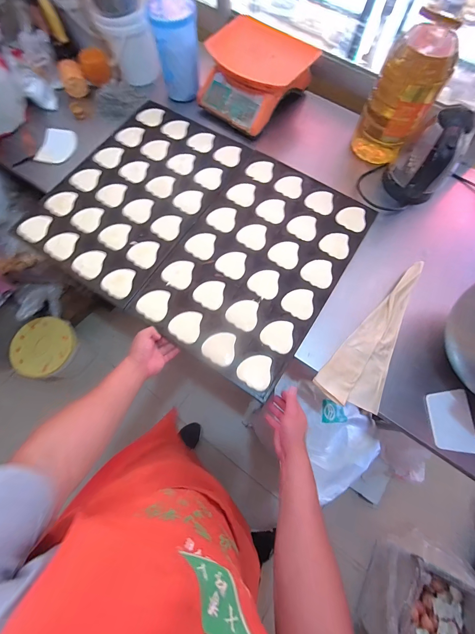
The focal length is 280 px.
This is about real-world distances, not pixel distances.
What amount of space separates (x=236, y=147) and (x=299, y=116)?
29.2 centimetres

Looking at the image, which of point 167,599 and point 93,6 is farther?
point 93,6

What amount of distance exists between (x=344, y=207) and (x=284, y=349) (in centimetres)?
42.2

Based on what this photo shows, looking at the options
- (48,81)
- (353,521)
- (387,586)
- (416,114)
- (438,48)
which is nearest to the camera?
(438,48)

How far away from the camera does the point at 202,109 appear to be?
0.88 metres

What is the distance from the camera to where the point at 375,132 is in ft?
2.50

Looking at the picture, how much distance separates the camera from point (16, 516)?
0.25 meters

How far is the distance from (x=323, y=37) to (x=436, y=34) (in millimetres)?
1384

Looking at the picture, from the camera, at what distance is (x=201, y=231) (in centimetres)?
72.3

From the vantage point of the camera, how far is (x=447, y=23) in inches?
22.31

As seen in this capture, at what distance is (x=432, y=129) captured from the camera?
0.66m

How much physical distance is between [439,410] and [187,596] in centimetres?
61.3

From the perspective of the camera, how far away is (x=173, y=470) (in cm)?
62.6

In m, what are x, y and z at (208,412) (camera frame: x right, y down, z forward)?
(-0.140, 0.464, 1.359)

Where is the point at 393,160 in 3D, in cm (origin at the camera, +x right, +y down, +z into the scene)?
(44.4, -44.5, 79.5)

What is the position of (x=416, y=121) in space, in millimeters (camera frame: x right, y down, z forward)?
(457, -496, 709)

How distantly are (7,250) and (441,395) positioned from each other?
1.36m

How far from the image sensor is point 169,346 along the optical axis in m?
0.66

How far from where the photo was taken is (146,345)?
57.8 centimetres

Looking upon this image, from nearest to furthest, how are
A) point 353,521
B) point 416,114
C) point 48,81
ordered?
point 416,114 < point 48,81 < point 353,521

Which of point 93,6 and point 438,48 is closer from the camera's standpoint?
point 438,48

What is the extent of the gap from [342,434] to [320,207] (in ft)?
2.15

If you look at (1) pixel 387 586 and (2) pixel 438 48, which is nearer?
(2) pixel 438 48
